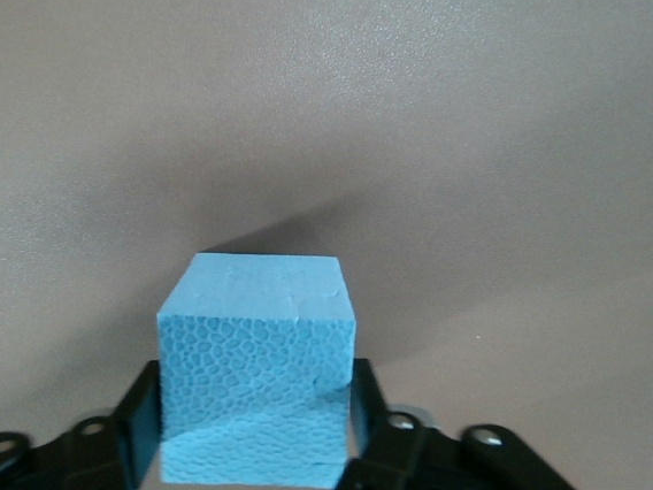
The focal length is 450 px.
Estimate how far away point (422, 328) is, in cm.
19.5
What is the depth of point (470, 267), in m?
0.188
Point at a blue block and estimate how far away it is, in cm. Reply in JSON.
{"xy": [258, 329], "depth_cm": 12.9}
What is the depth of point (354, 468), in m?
0.088
